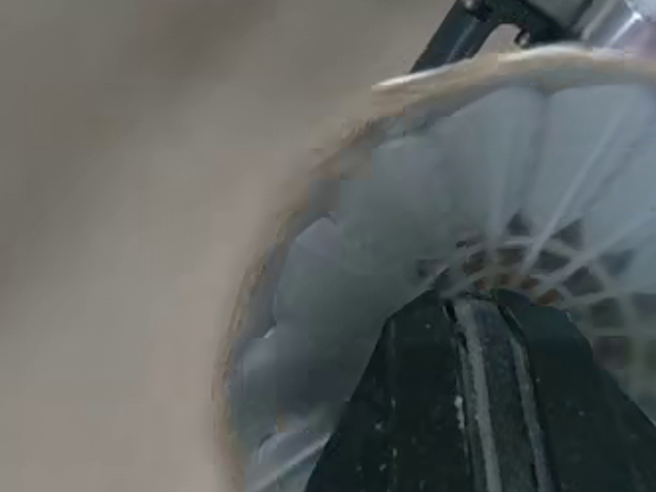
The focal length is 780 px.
Input: Which is the far one, the point at (585, 263) or the point at (0, 311)?
[A] the point at (0, 311)
[B] the point at (585, 263)
Output: A
Input: Farther one, the point at (99, 123) or the point at (585, 281)?
[A] the point at (585, 281)
[B] the point at (99, 123)
Output: B
Input: Which is nearest the camera out of the point at (623, 404) and the point at (251, 380)?
[A] the point at (623, 404)
[B] the point at (251, 380)
Output: A
Input: Quick one: depth of the point at (378, 461)?
[A] 4cm
[B] 6cm
Output: B
Input: What distance separates the point at (0, 311) from the point at (585, 281)?
[A] 27cm
[B] 15cm
Output: B
